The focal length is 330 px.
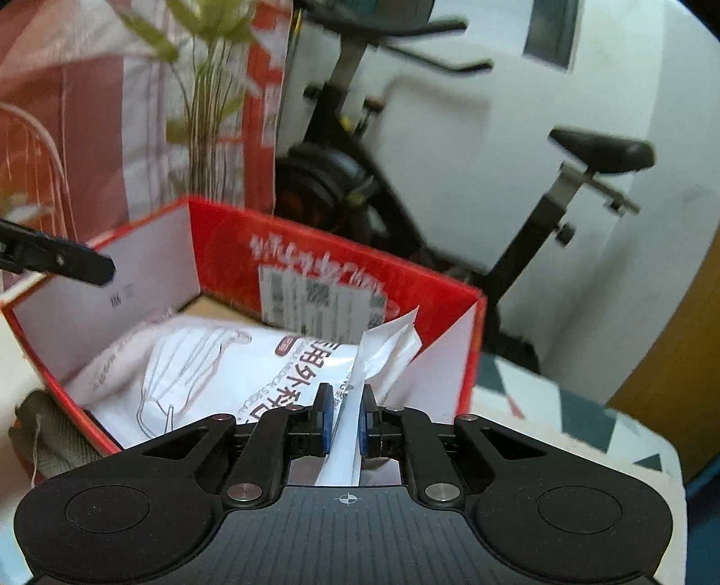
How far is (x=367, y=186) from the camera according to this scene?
787 mm

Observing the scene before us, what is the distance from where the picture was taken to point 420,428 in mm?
83

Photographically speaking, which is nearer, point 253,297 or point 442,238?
point 253,297

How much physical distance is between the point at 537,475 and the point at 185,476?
0.071 metres

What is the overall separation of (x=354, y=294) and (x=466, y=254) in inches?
33.37

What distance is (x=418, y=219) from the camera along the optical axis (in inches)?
41.34

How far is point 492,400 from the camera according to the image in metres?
0.334

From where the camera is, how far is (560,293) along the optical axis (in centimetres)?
92.3

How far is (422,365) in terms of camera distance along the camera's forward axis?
0.265 meters

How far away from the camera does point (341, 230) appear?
2.857 feet

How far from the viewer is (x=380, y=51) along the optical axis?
819 mm

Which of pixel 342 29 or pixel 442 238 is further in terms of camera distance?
pixel 442 238

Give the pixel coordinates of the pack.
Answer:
(203, 360)

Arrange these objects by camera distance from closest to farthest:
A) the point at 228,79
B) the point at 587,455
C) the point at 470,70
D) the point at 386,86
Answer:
the point at 587,455 < the point at 228,79 < the point at 470,70 < the point at 386,86

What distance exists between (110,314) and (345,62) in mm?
757

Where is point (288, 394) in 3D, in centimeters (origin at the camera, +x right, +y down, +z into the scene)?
(-2.5, 3.7, 15.2)

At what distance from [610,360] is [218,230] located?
0.743 metres

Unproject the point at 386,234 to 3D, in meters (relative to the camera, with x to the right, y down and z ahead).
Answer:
(0.111, -0.206, 0.847)
